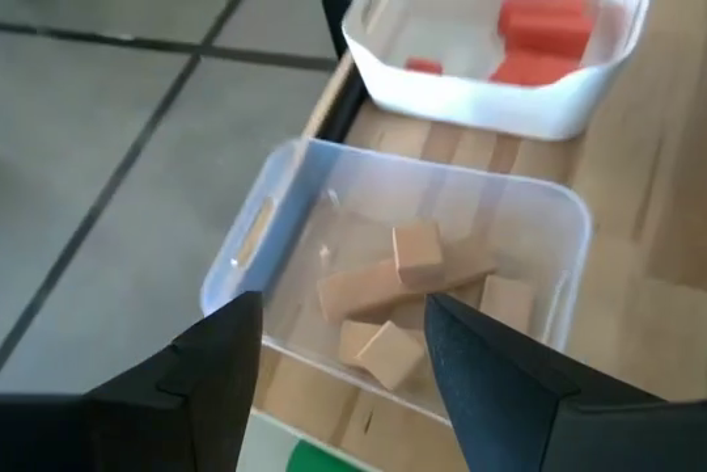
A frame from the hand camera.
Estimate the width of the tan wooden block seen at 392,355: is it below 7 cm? yes
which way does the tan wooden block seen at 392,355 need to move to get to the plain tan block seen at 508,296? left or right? right
